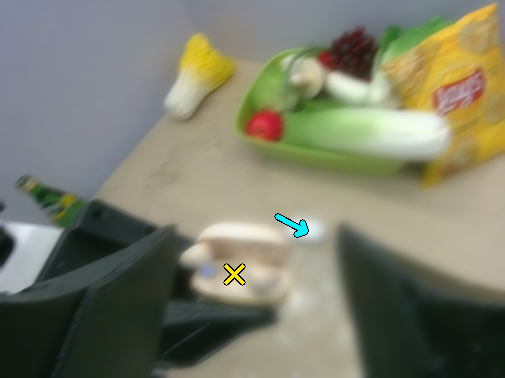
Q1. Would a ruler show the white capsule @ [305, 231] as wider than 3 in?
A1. No.

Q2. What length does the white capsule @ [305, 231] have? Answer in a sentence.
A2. The physical length of the white capsule @ [305, 231] comes to roughly 2.6 in.

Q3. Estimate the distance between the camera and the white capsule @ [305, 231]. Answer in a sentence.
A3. Looking through the camera, the white capsule @ [305, 231] is about 20.3 in away.

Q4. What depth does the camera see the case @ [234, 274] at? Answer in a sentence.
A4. The camera is separated from the case @ [234, 274] by 6.6 in.

